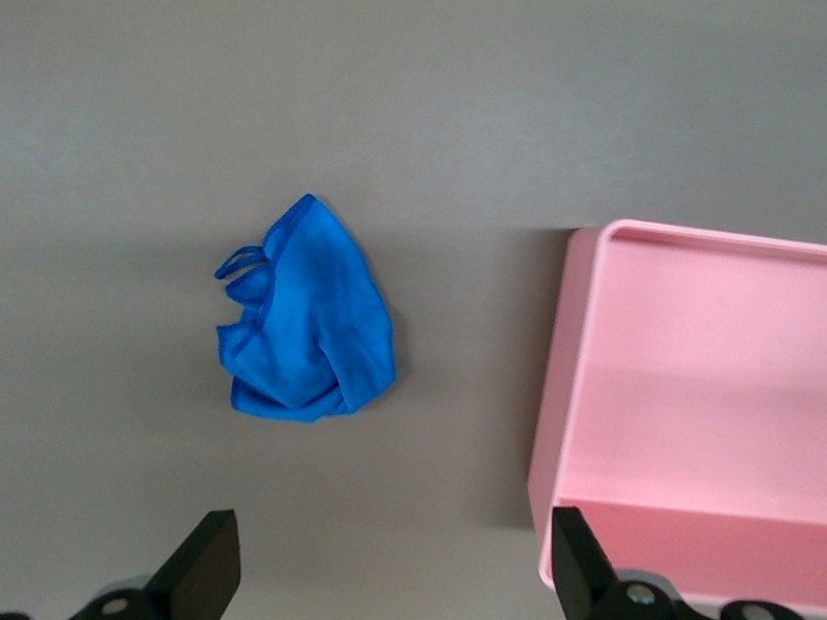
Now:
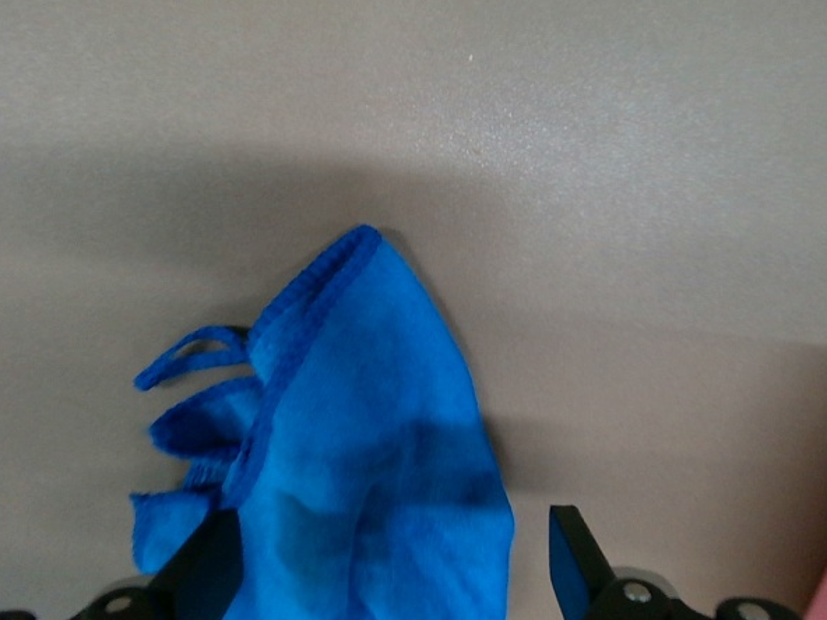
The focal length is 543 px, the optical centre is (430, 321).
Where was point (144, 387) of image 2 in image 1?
[218, 278]
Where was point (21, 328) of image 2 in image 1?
[162, 258]
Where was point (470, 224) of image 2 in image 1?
[352, 188]
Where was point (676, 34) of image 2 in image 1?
[425, 100]
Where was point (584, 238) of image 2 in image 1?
[403, 189]
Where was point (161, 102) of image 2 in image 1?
[217, 152]
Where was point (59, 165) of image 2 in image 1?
[176, 183]
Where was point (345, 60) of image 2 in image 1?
[291, 126]
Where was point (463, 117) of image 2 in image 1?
[343, 144]
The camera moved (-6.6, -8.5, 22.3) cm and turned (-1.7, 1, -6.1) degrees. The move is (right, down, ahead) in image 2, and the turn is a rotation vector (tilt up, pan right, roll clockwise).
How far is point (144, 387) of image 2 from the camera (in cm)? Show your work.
Same point in image 1: (218, 278)
Lens distortion: small
With the camera's turn undone = (218, 278) rotated by (1.7, -1, 6.1) degrees = (213, 238)
Parallax in y = 238 - 387 = -149 px
Pixels from centre = 238 - 321 = -83 px
Depth = (focal length * move down - pixels from centre * move ahead) / parallax = (543 * (-8.5) - (-83) * 22.3) / (-149) = (-4615.5 - (-1850.9)) / (-149) = -2764.6 / (-149) = 18.6 cm
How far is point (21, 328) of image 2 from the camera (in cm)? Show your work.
Same point in image 1: (162, 258)
Lens distortion: small
With the camera's turn undone = (162, 258) rotated by (1.7, -1, 6.1) degrees = (158, 212)
Parallax in x = 158 - 21 = 137 px
Pixels from centre = 158 - 430 = -272 px
Depth = (focal length * move right - pixels from centre * move ahead) / parallax = (543 * (-6.6) - (-272) * 22.3) / 137 = (-3583.8 - (-6065.6)) / 137 = 2481.8 / 137 = 18.1 cm
